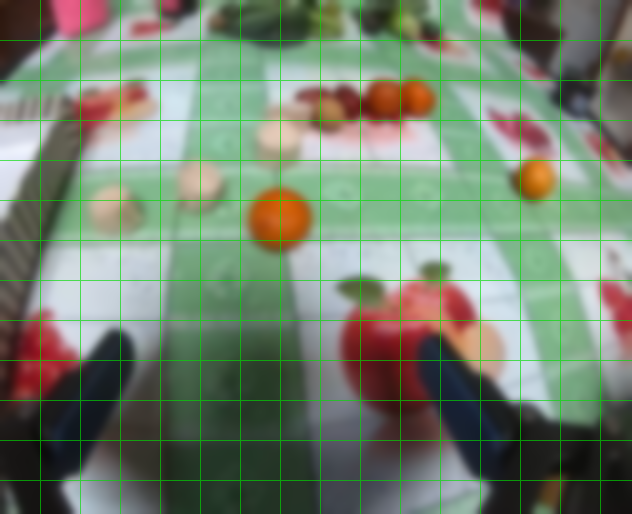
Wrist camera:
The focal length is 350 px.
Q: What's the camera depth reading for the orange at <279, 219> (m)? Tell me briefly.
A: Approximately 0.166 m.
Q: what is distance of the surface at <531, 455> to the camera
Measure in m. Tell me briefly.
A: That's 0.056 m.
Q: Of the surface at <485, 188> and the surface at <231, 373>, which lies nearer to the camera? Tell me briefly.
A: Going with the surface at <231, 373>.
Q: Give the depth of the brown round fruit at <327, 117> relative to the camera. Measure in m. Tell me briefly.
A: Roughly 0.233 m.
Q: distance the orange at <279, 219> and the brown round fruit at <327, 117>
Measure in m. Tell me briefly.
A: Around 0.107 m.
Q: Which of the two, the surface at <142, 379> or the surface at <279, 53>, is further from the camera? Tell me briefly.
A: The surface at <279, 53> is further away.
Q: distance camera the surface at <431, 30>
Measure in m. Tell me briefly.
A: About 0.402 m from the camera.
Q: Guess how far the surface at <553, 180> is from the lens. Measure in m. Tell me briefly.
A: Approximately 0.228 m.
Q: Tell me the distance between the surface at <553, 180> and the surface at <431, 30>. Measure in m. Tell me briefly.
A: Approximately 0.310 m.
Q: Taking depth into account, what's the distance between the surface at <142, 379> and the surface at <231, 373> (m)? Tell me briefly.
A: They're about 0.039 m apart.
